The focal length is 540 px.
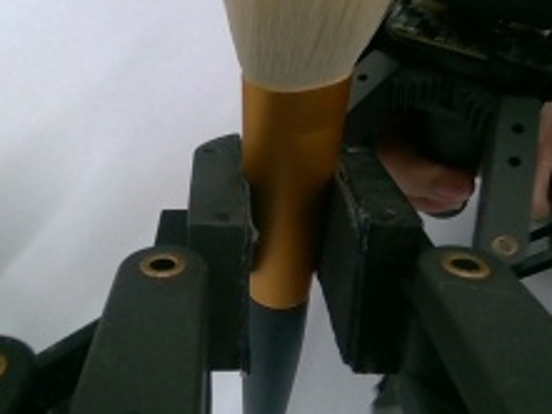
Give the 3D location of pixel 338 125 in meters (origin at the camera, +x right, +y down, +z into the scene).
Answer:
(0.010, -0.013, 0.089)

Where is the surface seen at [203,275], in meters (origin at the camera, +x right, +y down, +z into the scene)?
(-0.010, 0.009, 0.072)

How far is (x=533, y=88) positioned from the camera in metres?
0.154

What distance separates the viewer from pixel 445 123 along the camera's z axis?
0.605 feet

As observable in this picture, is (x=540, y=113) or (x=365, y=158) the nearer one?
(x=365, y=158)

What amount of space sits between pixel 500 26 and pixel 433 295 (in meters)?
0.115

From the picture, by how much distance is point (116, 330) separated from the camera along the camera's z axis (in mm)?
61

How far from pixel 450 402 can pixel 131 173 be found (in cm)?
24.9

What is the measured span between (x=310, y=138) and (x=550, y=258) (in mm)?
78

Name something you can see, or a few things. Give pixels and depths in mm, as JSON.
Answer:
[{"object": "brush", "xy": [290, 185], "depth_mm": 92}]

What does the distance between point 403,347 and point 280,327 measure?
33mm

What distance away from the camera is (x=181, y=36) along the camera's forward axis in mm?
390

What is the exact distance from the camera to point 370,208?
84 mm

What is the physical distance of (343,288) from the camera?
0.088 metres

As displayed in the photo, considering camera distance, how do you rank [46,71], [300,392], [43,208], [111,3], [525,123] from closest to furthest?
[525,123] → [300,392] → [43,208] → [46,71] → [111,3]

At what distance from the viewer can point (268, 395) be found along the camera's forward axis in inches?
5.07

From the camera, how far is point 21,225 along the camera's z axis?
0.257 metres

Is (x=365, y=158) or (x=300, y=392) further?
(x=300, y=392)
